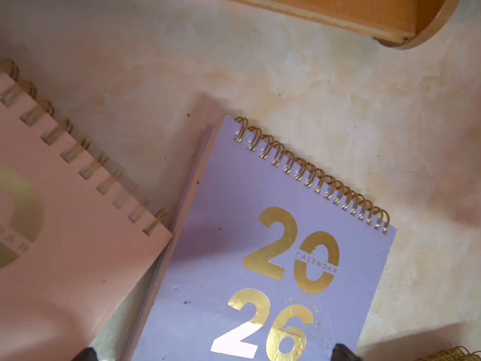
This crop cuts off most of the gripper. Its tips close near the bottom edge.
is it lined up with the lilac calendar at x=272, y=276 within 2cm or not
Yes or no? Answer: no
After a 2cm push forward along its pointing axis, is the end effector still shy of the lilac calendar at x=272, y=276? Yes or no? Answer: yes
